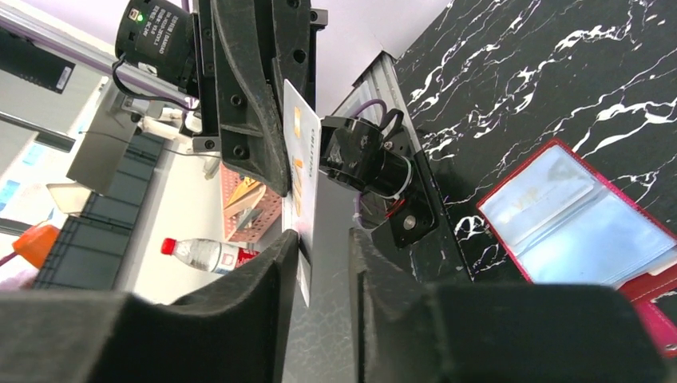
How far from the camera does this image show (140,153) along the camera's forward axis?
2.496 meters

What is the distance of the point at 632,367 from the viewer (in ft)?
0.095

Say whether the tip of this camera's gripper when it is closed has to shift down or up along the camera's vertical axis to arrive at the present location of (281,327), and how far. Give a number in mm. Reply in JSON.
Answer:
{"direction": "down", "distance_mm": 22}

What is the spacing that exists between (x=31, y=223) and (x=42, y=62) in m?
1.993

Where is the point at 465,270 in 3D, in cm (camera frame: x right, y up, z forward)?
(13.6, -8.2, 37.2)

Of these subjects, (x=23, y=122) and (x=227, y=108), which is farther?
(x=23, y=122)

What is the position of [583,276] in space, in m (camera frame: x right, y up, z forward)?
(0.194, -0.064, 0.271)

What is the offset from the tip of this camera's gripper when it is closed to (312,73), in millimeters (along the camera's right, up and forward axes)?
(-9, 97, 75)

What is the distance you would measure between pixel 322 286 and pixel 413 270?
0.200 meters

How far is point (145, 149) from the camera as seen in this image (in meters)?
2.540

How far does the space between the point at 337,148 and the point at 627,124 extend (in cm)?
27.7

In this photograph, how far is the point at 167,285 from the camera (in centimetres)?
206.0

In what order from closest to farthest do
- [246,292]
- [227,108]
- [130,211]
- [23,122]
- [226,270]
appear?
[246,292] < [227,108] < [226,270] < [130,211] < [23,122]

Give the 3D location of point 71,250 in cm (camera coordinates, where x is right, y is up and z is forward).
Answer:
(-145.7, -30.4, 186.3)

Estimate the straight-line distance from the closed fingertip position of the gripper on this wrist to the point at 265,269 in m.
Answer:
0.056

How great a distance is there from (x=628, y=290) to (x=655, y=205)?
0.223ft

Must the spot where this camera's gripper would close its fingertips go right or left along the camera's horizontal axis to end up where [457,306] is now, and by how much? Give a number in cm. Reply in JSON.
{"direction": "right", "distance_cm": 1.9}

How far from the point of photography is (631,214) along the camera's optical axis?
0.862 ft

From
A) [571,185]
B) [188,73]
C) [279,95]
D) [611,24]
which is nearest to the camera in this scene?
[279,95]

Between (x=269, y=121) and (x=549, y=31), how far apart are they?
0.383 metres

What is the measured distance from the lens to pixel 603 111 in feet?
1.022

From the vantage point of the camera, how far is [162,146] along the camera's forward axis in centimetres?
265.3

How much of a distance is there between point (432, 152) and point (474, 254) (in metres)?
0.162

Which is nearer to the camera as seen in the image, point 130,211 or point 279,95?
point 279,95

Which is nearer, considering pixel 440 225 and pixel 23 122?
pixel 440 225

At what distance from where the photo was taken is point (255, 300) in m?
0.073

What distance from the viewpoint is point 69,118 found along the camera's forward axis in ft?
8.522
